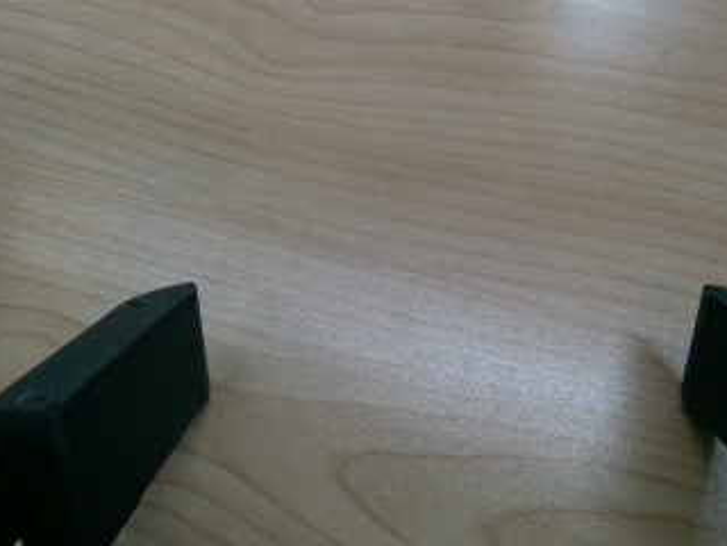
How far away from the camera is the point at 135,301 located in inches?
3.17

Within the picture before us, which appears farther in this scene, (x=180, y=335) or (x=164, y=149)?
(x=164, y=149)

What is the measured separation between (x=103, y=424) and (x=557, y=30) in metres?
0.15

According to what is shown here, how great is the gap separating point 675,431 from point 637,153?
6.8 centimetres

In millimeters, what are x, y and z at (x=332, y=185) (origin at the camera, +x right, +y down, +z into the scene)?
(-7, -21, 120)

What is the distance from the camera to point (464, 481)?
0.290ft

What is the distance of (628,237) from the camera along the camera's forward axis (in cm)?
10.9

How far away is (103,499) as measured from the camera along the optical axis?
64 mm

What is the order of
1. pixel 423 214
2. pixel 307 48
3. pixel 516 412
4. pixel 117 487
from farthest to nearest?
pixel 307 48 → pixel 423 214 → pixel 516 412 → pixel 117 487

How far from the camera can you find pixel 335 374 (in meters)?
0.10

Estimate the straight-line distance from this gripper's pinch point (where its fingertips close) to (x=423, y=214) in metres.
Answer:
0.02

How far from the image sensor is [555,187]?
0.12 metres

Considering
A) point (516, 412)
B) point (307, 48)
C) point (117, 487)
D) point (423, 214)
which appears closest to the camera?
point (117, 487)

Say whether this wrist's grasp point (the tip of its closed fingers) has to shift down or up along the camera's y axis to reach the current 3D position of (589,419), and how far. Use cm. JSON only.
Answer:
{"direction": "down", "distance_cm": 2.0}

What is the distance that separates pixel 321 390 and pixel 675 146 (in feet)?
0.35

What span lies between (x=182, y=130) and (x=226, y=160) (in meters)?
0.02

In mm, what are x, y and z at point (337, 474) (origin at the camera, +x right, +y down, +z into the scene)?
(-5, 37, 91)

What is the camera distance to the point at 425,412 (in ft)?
0.31

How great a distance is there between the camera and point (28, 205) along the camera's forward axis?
0.402ft

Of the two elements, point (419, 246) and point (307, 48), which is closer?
point (419, 246)

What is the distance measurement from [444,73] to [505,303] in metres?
0.07

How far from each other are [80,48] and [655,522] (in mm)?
183

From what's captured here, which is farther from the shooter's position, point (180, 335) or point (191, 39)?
point (191, 39)

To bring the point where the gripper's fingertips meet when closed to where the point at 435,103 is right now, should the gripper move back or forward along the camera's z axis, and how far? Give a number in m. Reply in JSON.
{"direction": "forward", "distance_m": 0.019}

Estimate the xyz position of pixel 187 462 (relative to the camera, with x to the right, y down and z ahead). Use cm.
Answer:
(-3.2, 3.5, 9.3)

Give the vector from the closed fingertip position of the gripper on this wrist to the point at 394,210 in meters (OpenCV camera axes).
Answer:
(-0.010, -0.023, 0.004)

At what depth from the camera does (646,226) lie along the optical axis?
11.0cm
